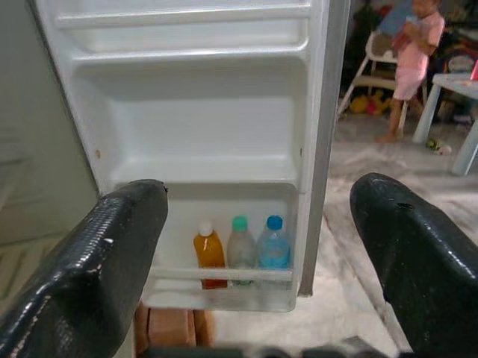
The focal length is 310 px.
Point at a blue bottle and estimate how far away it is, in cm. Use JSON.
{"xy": [274, 245], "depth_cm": 59.4}
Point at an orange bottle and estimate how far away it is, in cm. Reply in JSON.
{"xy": [209, 252], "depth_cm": 62.2}
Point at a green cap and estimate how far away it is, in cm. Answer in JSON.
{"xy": [240, 223], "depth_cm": 59.1}
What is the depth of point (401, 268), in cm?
7.4
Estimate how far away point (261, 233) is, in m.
0.624
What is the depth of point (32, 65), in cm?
44.7
